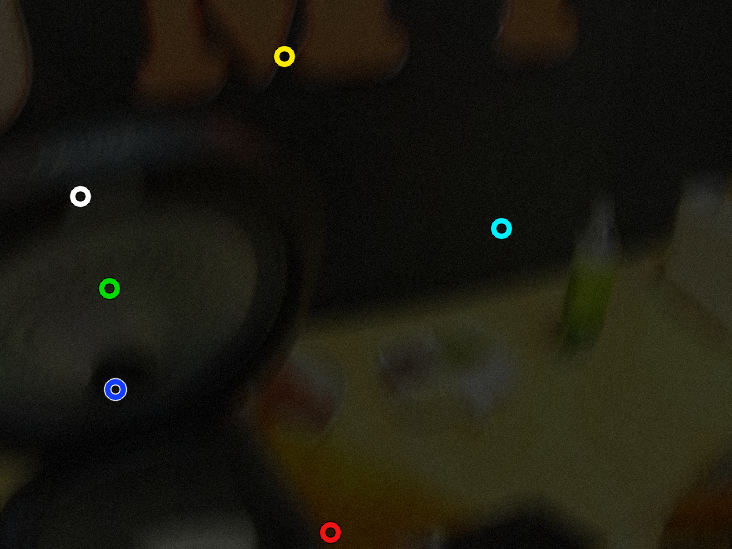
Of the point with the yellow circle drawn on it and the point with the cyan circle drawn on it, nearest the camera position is the point with the yellow circle drawn on it.
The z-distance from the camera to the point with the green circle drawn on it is 9.5 in.
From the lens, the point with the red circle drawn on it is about 3.9 in away.
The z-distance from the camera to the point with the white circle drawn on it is 6.9 in.
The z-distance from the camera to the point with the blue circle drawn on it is 11.5 in.
